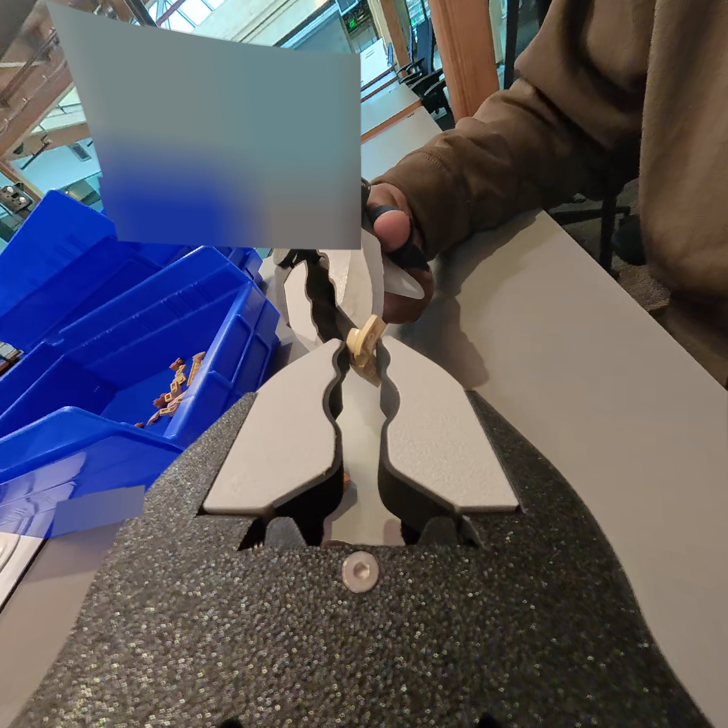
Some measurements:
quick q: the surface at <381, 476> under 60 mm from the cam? No.
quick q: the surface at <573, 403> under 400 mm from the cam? Yes.
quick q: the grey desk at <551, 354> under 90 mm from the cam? No.
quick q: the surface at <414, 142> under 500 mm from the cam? No.
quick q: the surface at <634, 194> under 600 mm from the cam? No.
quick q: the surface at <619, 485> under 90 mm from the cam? No.
